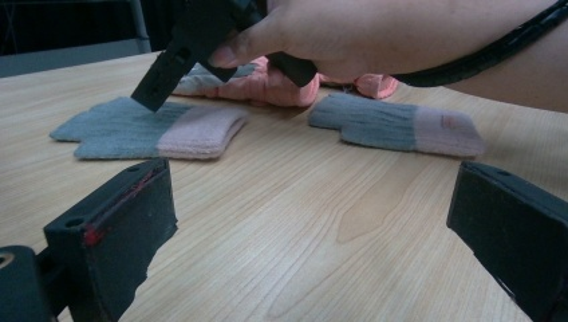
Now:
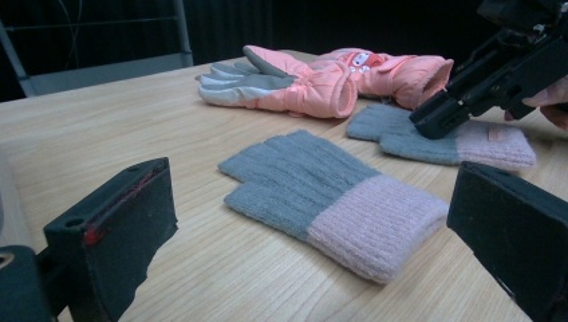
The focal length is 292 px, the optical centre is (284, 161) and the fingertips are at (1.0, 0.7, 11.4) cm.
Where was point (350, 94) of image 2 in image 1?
[312, 82]
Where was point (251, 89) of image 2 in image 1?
[210, 77]
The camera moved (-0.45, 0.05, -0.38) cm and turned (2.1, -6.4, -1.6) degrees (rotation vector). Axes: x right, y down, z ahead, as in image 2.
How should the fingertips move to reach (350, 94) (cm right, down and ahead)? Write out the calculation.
Match in image 1: (312, 82)
Lens distortion: small
With the camera's turn undone = (312, 82) rotated by (-2.1, 6.4, 1.6) degrees = (347, 93)
Disparity in x = 347 - 350 = -3 px, too small to triangulate
Depth ~ 32.0 cm
Right of the camera = (x - centre x) * depth / focal length = (350 - 284) * 32.0 / 292 = 7.2 cm
Down from the camera = (y - centre y) * depth / focal length = (94 - 161) * 32.0 / 292 = -7.3 cm
Offset = (right, down, depth) - fingertips = (7.2, -7.3, 32.0) - (1.0, 0.7, 11.4) = (6.2, -8.0, 20.6) cm
Between the fingers? no
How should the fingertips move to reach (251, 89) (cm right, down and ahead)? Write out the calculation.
Match in image 1: (210, 77)
Lens distortion: small
With the camera's turn undone = (210, 77) rotated by (-2.1, 6.4, 1.6) degrees = (247, 89)
Disparity in x = 247 - 251 = -4 px, too small to triangulate
Depth ~ 33.5 cm
Right of the camera = (x - centre x) * depth / focal length = (251 - 284) * 33.5 / 292 = -3.8 cm
Down from the camera = (y - centre y) * depth / focal length = (89 - 161) * 33.5 / 292 = -8.3 cm
Offset = (right, down, depth) - fingertips = (-3.8, -8.3, 33.5) - (1.0, 0.7, 11.4) = (-4.8, -9.0, 22.1) cm
Between the fingers? no
